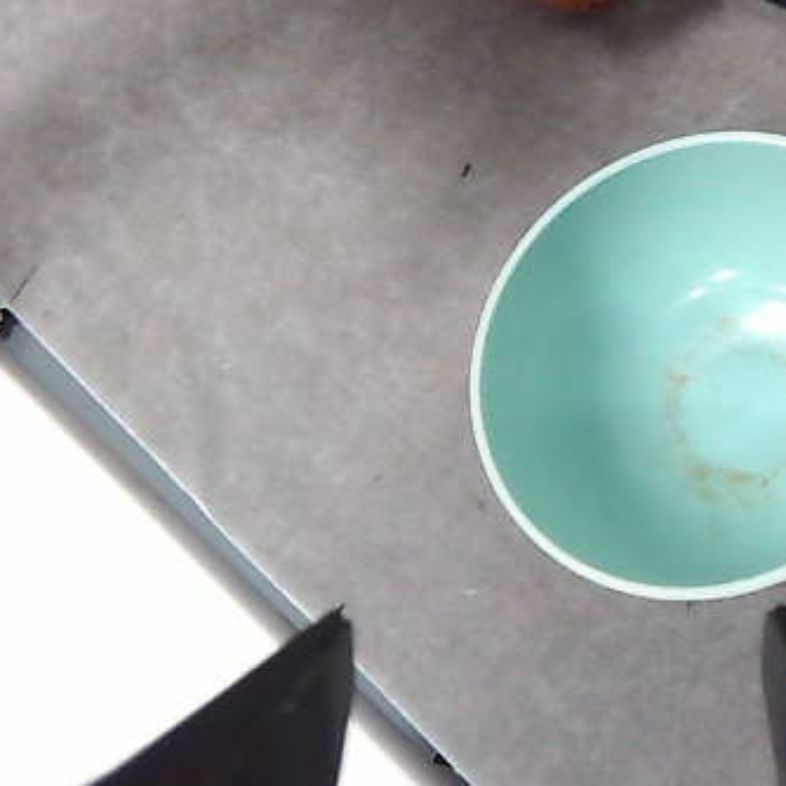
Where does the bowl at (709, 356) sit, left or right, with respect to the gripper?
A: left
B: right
B
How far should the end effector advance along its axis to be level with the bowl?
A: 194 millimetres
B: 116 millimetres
A
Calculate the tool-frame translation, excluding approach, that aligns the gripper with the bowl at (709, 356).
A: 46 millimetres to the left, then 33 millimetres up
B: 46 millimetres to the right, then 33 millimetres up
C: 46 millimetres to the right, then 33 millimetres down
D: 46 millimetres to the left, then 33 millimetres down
C
